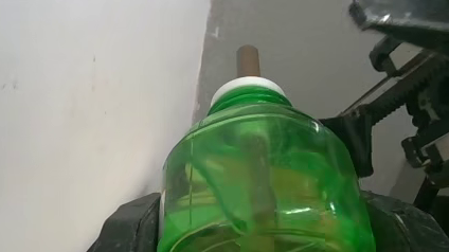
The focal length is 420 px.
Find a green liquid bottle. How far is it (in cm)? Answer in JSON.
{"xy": [267, 232], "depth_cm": 7.0}
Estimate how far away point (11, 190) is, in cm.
25.8
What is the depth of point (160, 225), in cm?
8.1
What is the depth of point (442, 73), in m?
0.121
